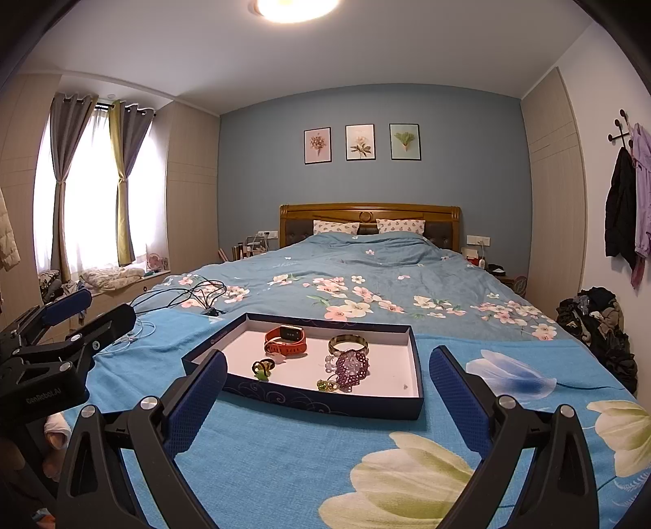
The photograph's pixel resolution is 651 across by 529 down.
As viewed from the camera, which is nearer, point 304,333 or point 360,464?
point 360,464

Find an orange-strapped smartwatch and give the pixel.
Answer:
(285, 340)

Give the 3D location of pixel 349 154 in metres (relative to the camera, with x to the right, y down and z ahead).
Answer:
(0.225, -1.277, 2.271)

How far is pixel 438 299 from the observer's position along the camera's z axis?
2.988 ft

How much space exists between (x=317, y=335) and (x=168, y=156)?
264.3 cm

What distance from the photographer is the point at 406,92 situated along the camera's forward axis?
1.930m

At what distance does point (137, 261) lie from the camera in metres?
2.135

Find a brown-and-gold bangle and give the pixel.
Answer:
(348, 343)

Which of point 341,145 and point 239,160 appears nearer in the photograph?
point 341,145

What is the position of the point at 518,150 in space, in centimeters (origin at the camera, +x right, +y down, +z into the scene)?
(194.9, -133.9, 172.5)

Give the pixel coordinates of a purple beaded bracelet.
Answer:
(353, 365)

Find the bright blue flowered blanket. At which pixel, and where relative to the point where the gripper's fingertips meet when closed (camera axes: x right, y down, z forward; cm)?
[285, 456], offset (-3.9, 12.1, 5.5)

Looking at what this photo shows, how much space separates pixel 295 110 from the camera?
2.295 metres

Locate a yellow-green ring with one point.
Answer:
[326, 385]

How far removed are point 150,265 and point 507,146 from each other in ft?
12.889

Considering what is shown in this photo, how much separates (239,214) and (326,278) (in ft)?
7.276

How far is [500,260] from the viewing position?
2.076m

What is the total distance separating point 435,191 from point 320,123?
1.377m

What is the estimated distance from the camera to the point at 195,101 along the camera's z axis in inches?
78.44

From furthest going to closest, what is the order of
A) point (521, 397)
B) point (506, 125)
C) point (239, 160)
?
point (239, 160) > point (506, 125) > point (521, 397)

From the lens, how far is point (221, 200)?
9.241 feet

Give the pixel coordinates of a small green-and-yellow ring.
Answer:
(263, 366)

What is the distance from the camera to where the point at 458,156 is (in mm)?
1964
